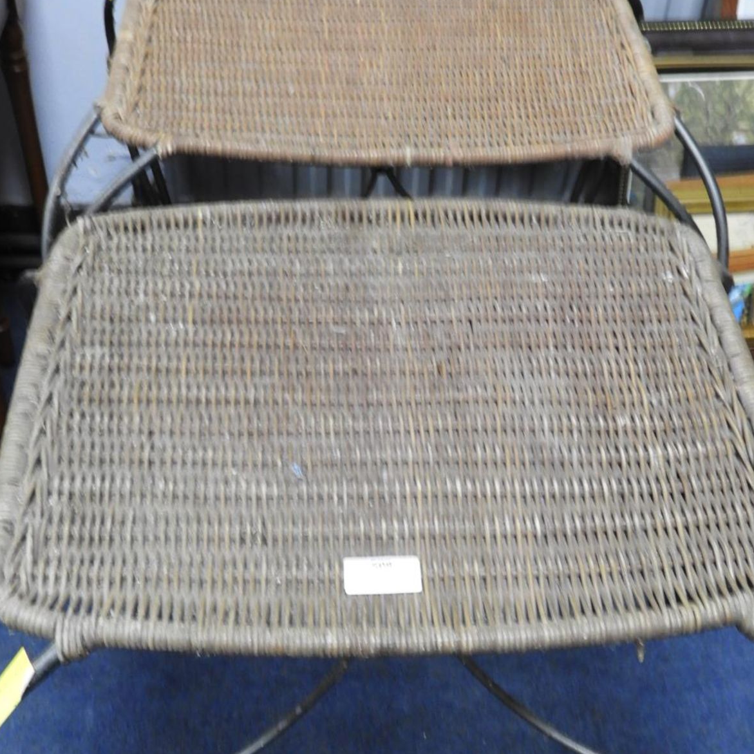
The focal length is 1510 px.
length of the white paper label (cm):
4
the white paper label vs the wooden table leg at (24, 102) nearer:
white paper label
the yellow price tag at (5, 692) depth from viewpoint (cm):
85
